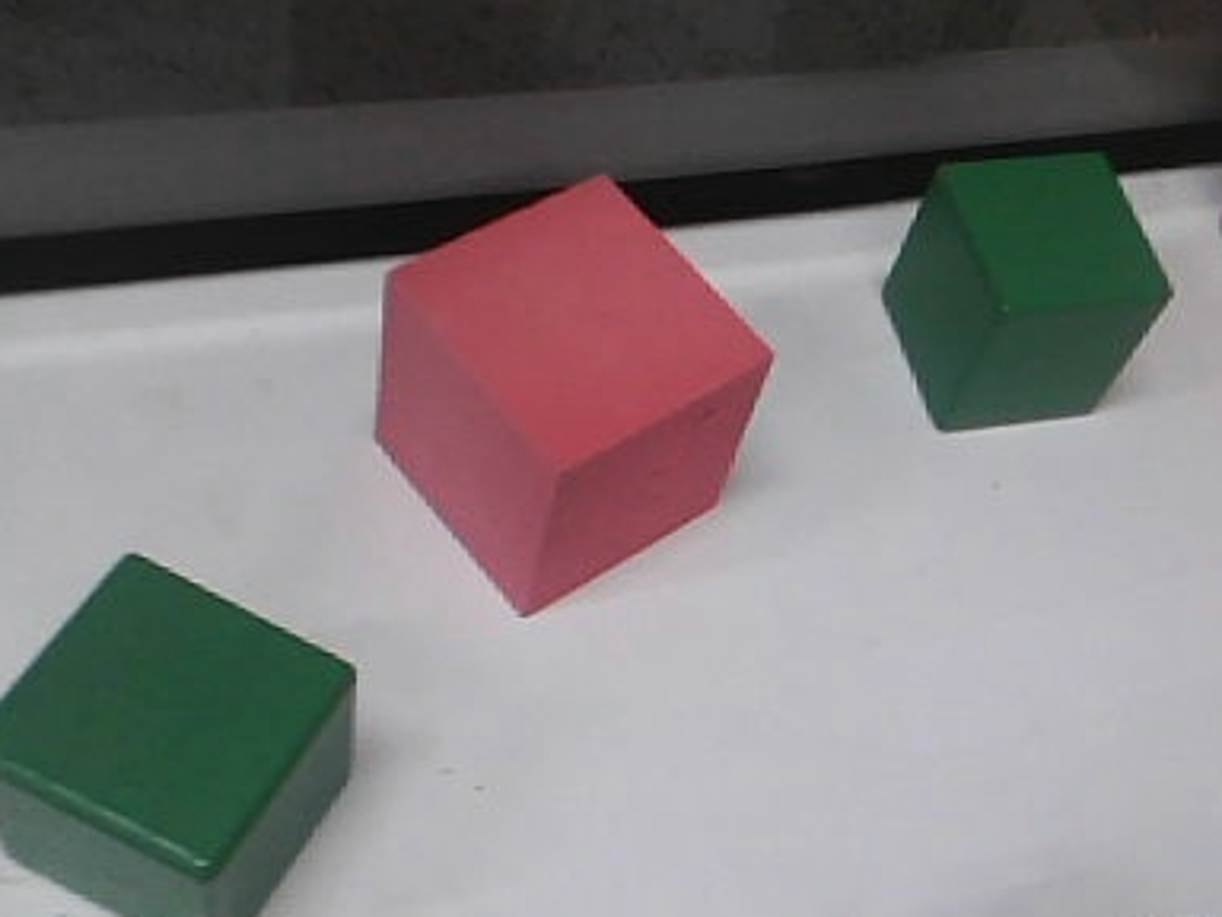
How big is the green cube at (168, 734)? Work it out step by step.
True size ≈ 6.3 cm
Opposite edges: (85, 896), (236, 605)
Apparent size = √((236 − 85)² + (896 − 605)²) = 328 px
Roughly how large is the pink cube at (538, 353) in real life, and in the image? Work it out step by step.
True size ≈ 8.4 cm
Opposite edges: (447, 243), (681, 525)
Apparent size = √((681 − 447)² + (525 − 243)²) = 366 px
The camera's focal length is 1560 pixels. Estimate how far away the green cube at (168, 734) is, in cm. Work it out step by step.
Distance = focal length × true size ÷ apparent size = 1560 × 6.3 ÷ 328 = 30.0 cm
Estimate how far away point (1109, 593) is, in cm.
40.2
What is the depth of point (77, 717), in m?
0.275
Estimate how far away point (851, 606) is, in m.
0.383
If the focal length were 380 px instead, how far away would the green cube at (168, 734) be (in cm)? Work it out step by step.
Distance = focal length × true size ÷ apparent size = 380 × 6.3 ÷ 328 = 7.3 cm
